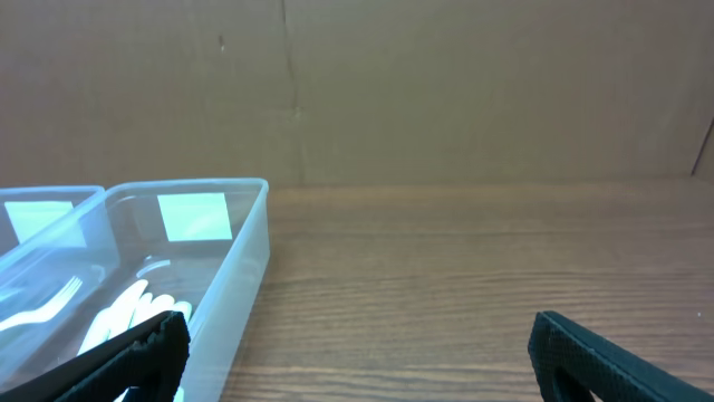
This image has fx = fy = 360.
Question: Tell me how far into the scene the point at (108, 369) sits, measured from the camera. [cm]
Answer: ~6.6 centimeters

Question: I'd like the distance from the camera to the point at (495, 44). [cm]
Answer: ~52.5 centimeters

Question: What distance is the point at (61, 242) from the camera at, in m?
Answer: ~0.349 meters

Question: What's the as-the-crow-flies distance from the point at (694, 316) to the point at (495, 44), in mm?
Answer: ~401 millimeters

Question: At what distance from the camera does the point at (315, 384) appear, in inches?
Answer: ~11.4 inches

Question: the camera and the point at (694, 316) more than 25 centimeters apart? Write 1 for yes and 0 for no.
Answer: 1

